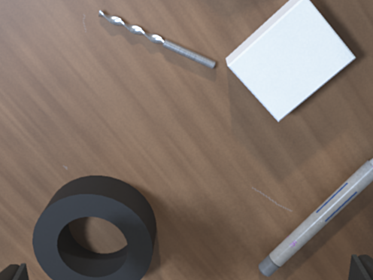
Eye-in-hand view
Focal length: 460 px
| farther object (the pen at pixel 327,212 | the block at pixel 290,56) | The pen. |
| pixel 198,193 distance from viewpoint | 21.3 cm. |
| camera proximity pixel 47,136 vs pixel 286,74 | Pixel 286,74. |
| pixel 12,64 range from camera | 19.4 cm. |
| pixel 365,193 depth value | 21.0 cm. |
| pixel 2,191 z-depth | 21.6 cm. |
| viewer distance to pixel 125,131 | 20.3 cm. |
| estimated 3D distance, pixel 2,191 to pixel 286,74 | 14.1 cm. |
